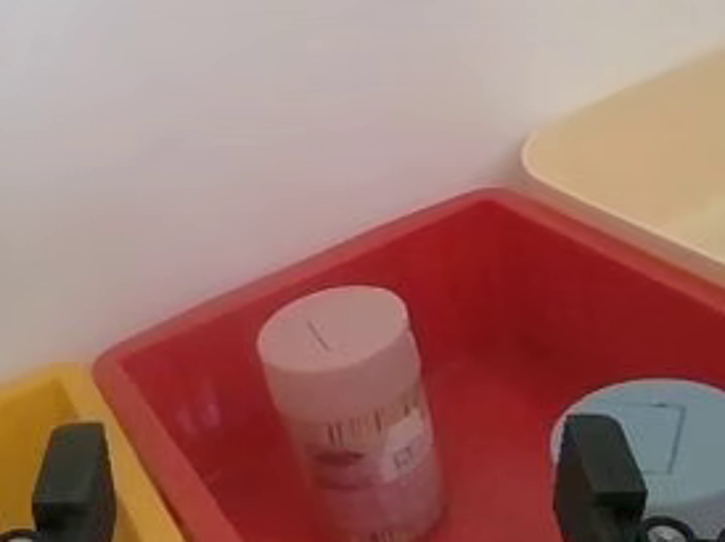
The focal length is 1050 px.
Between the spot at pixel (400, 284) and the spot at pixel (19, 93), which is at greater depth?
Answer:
the spot at pixel (400, 284)
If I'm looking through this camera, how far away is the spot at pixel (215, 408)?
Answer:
about 0.403 meters
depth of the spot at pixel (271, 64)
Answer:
about 0.405 meters
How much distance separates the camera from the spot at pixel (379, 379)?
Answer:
about 0.332 meters
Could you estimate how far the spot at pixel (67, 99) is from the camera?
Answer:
about 0.365 meters
